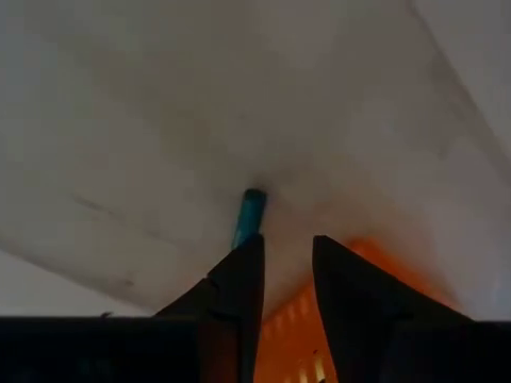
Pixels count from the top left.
> Identify whether the slim teal pen at (248, 213) is left or right of the gripper in the image.
left
> What advance is still needed to bring the fingertips level with the slim teal pen at (248, 213)? (Unit: centimeters)
1.3 centimeters
